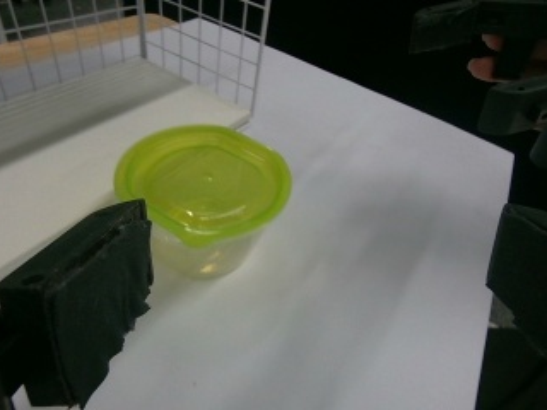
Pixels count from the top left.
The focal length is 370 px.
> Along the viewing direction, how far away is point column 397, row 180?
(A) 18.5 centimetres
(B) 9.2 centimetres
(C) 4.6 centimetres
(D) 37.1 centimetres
D
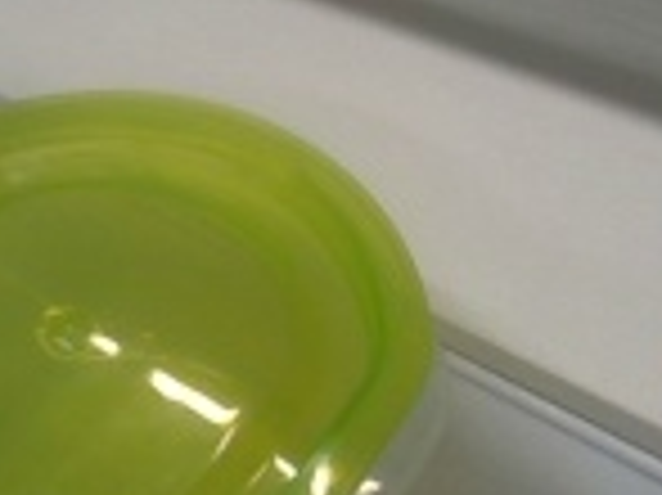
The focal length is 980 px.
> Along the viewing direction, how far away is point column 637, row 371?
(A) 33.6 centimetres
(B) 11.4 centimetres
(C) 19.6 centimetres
C
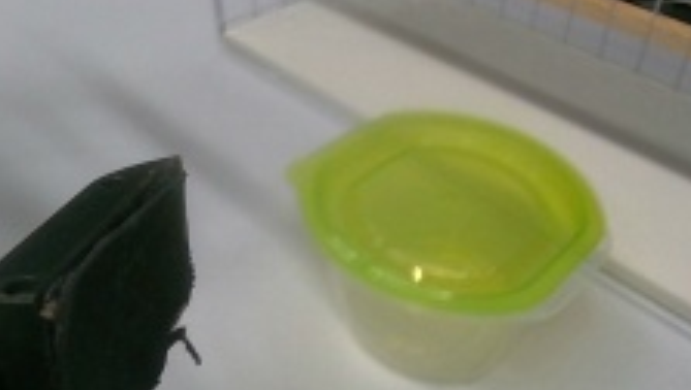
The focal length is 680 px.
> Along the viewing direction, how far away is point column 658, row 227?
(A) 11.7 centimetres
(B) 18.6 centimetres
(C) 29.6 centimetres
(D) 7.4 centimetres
C
